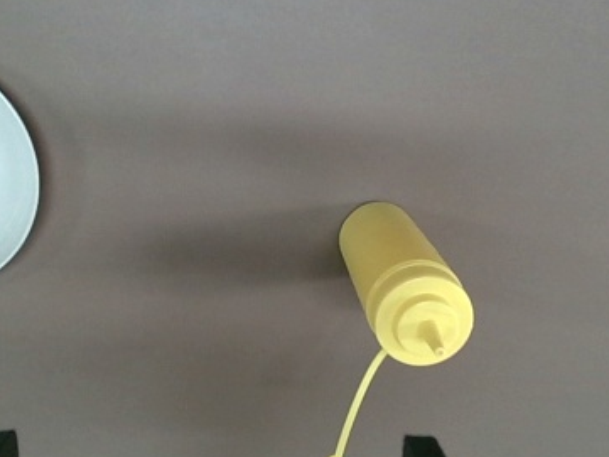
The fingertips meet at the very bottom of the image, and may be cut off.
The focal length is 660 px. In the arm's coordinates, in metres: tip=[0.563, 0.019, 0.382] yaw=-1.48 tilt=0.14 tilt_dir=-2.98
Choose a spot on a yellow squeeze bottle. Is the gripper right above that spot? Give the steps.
Yellow squeeze bottle: pixel (417, 307)
Spot straight below the gripper: (235, 168)
Offset right in the picture ≈ 0.109 m
Offset up in the picture ≈ -0.055 m
Picture right, in the arm's axes = (cos(yaw), sin(yaw)) = (cos(-1.48), sin(-1.48)) = (0.091, -0.996)
Picture up, in the arm's axes = (-sin(yaw), cos(yaw)) = (0.996, 0.091)
Move = offset right * picture right + offset up * picture up = 0.109 * (0.091, -0.996) + (-0.055) * (0.996, 0.091) = (-0.045, -0.114) m
Target = tip + move = (0.563, 0.019) + (-0.045, -0.114) = (0.518, -0.095) m
Length of the move = sqrt((-0.045)^2 + (-0.114)^2) = 0.123 m
Lined up (within 0.02 m)? 0.123 >= 0.02, so no
